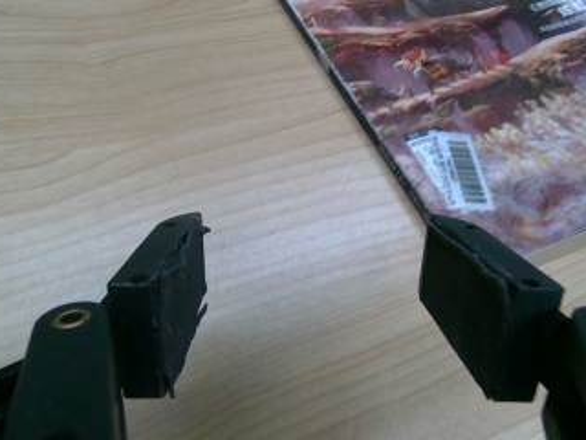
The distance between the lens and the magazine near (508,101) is 20.6 cm.
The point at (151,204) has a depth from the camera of 14.2 cm.
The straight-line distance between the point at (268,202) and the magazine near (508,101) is 14.2 cm.
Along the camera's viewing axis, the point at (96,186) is 14.2 cm out.
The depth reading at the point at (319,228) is 15.0 cm.
